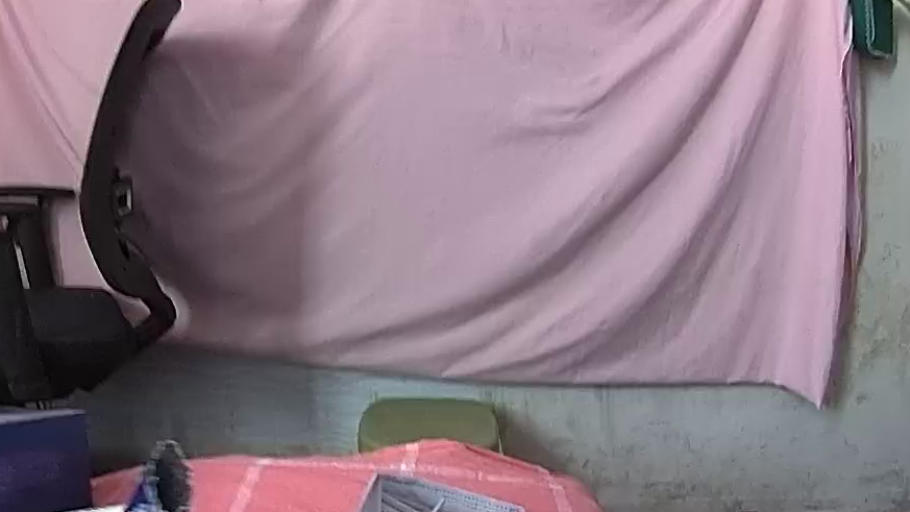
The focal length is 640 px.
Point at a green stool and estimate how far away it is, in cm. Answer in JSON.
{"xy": [390, 421], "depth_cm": 104.6}
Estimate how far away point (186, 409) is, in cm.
124.8
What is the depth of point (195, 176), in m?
1.087
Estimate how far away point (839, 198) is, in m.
0.939
